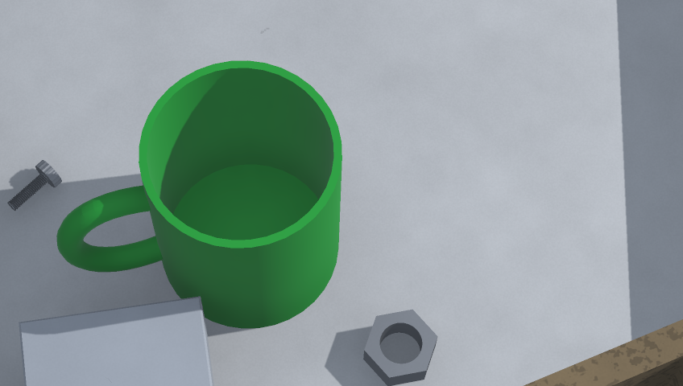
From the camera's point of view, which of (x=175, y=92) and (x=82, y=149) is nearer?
(x=175, y=92)

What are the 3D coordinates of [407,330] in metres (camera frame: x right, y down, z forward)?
(0.026, 0.055, 0.703)

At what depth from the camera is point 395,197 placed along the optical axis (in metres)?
0.728

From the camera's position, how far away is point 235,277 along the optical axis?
64.6cm

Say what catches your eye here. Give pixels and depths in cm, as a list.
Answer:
- mug (229,185): 72.5 cm
- nut (407,326): 69.8 cm

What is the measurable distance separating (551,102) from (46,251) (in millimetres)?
220

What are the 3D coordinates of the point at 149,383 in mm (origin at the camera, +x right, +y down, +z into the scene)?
(-72, 72, 660)

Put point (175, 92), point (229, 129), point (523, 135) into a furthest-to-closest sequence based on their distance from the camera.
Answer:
1. point (523, 135)
2. point (229, 129)
3. point (175, 92)

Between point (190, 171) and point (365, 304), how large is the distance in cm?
8.9

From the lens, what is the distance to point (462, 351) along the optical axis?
70.4cm

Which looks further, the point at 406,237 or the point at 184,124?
the point at 406,237

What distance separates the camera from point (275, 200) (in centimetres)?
72.2

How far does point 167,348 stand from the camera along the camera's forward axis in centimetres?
66.6

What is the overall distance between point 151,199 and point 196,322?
6.8 cm

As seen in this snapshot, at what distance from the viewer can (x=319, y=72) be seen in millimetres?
748

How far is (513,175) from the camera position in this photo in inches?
28.83

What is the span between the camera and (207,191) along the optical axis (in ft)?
2.373

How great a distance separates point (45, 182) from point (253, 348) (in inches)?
4.35
